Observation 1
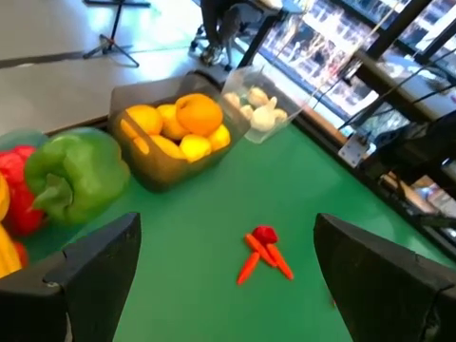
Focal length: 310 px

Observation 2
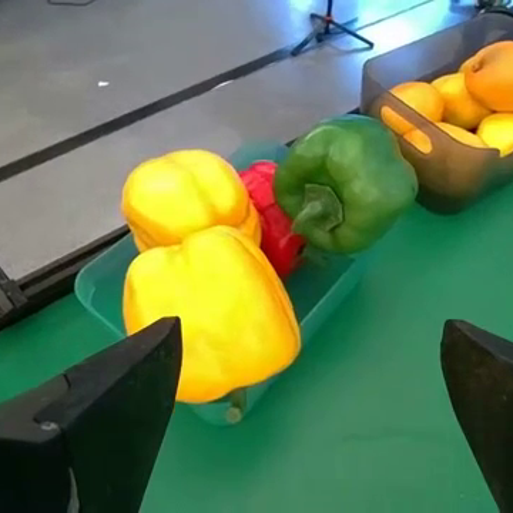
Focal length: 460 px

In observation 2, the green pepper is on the right.
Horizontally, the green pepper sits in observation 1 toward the left.
